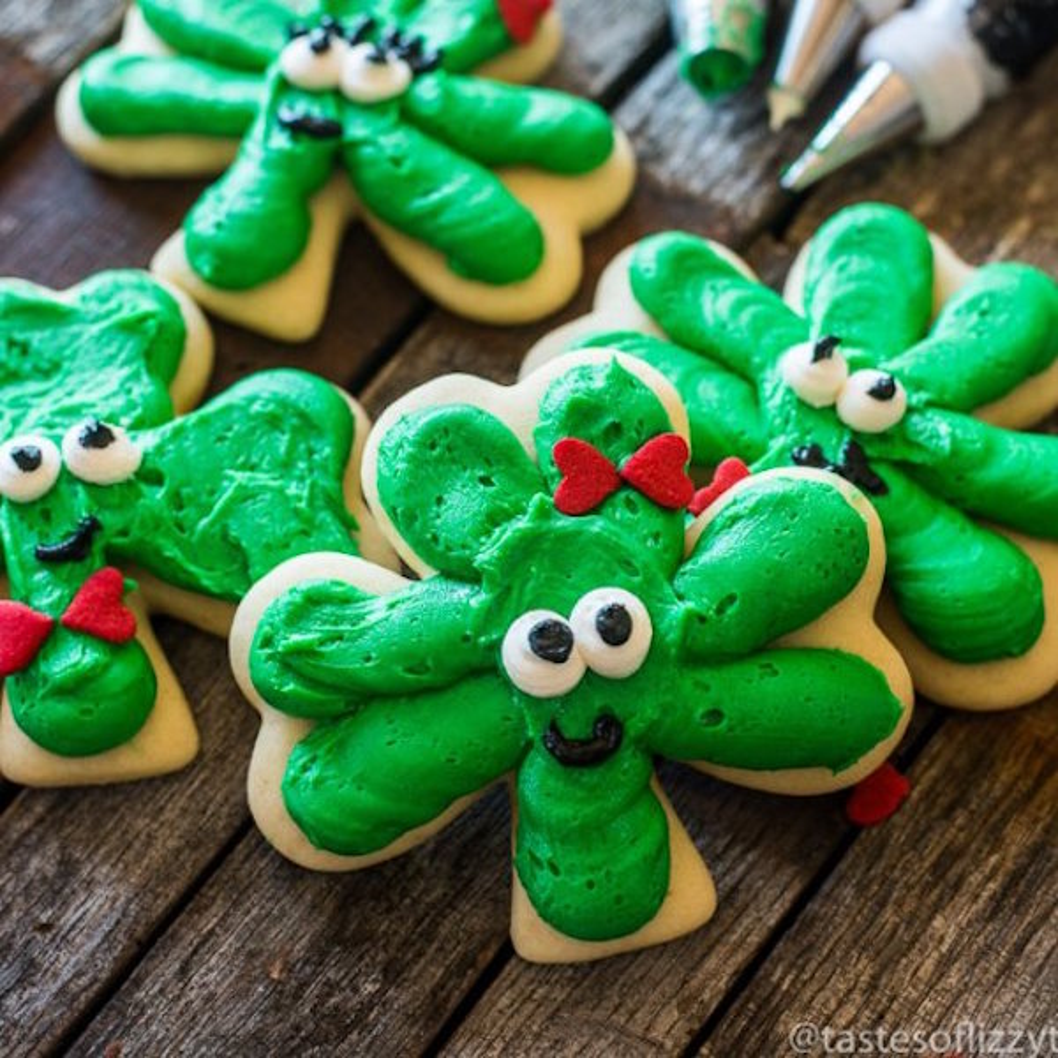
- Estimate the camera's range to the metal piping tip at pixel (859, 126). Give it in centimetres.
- The metal piping tip at pixel (859, 126) sits about 37.9 cm away.
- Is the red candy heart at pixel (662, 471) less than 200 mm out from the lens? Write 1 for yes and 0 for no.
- 0
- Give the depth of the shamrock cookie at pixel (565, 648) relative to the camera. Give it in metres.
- Estimated at 0.309 m.
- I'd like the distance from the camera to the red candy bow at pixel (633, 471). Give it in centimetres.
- 32.1 cm.
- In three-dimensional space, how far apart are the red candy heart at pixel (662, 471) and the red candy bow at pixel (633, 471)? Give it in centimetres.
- My estimate is 0.4 cm.
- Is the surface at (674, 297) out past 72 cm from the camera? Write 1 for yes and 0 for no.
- 0
